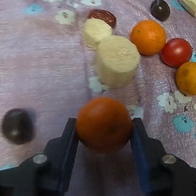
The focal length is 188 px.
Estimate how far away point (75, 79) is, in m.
0.159
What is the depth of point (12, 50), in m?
0.162
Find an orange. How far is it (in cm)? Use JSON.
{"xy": [104, 124], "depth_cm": 10.1}
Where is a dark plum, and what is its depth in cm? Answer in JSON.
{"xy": [16, 126], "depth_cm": 11.4}
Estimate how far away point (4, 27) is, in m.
0.175
